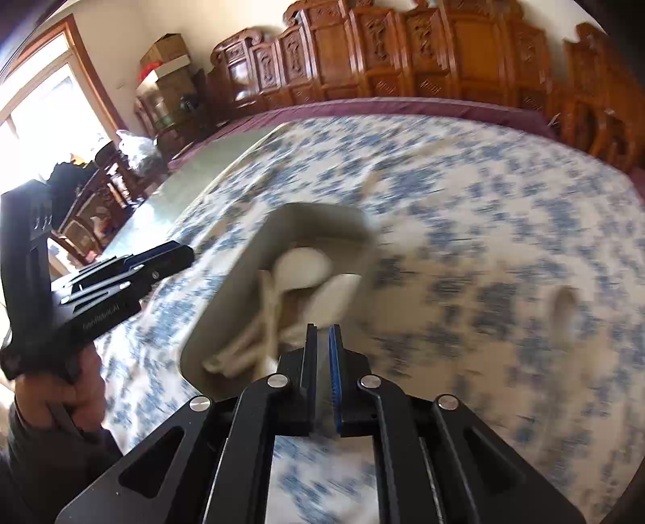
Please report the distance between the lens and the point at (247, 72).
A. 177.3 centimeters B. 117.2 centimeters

B.

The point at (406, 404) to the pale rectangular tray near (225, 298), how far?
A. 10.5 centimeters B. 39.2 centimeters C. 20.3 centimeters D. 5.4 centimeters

C.

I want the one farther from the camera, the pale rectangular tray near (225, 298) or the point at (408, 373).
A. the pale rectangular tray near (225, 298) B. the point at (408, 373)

A.

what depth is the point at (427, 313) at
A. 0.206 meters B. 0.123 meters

A.

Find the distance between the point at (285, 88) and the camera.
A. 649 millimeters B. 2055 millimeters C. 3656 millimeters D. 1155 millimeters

D.

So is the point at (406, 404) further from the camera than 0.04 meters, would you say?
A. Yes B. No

A.

